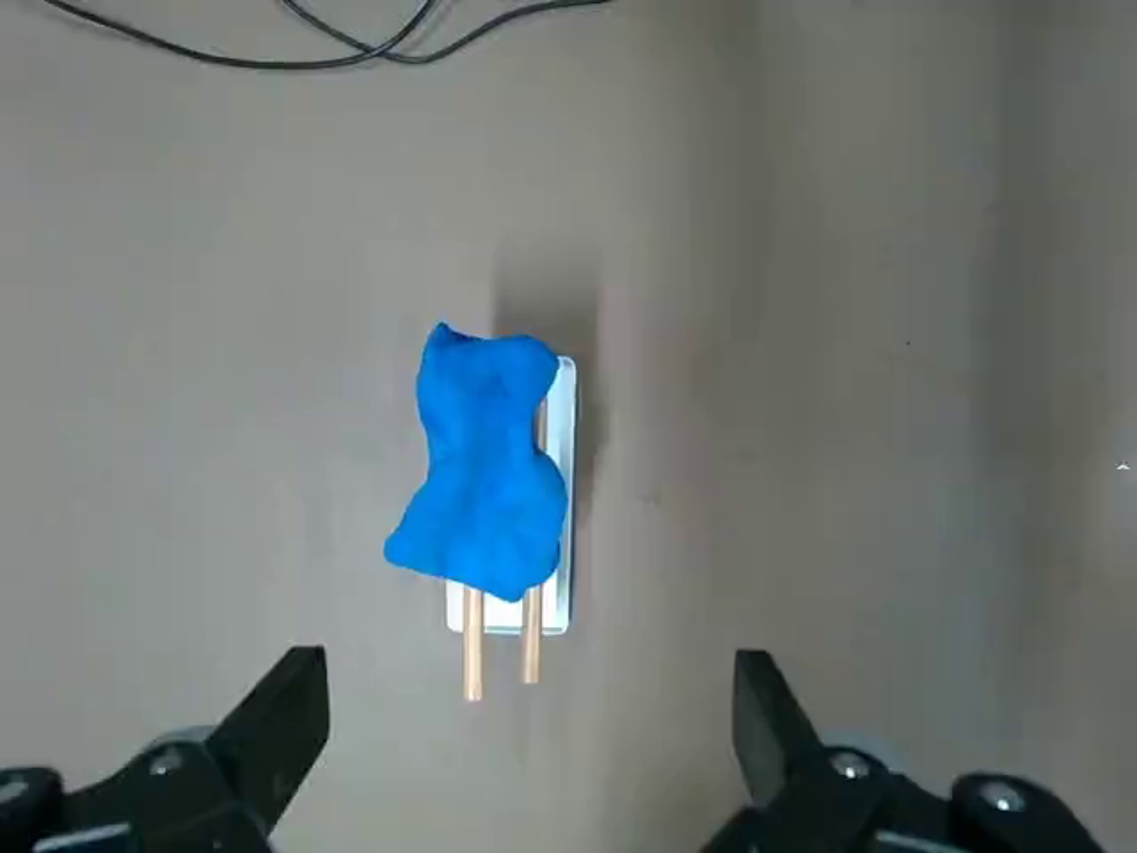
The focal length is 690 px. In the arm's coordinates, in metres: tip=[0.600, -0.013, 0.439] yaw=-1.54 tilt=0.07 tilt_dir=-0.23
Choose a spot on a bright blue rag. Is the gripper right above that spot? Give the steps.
Bright blue rag: pixel (484, 519)
Where the gripper would land: (558, 489)
Error right in the image ≈ -0.046 m
Error up in the image ≈ -0.016 m
Image right, in the arm's axes = (cos(yaw), sin(yaw)) = (cos(-1.54), sin(-1.54)) = (0.031, -1.000)
Image up, in the arm's axes = (-sin(yaw), cos(yaw)) = (1.000, 0.031)
Move = error right * image right + error up * image up = -0.046 * (0.031, -1.000) + (-0.016) * (1.000, 0.031) = (-0.017, 0.046) m
Target = tip + move = (0.600, -0.013) + (-0.017, 0.046) = (0.583, 0.033) m
Distance to move = sqrt((-0.017)^2 + 0.046^2) = 0.049 m
Lined up (within 0.02 m)? 0.049 >= 0.02, so no
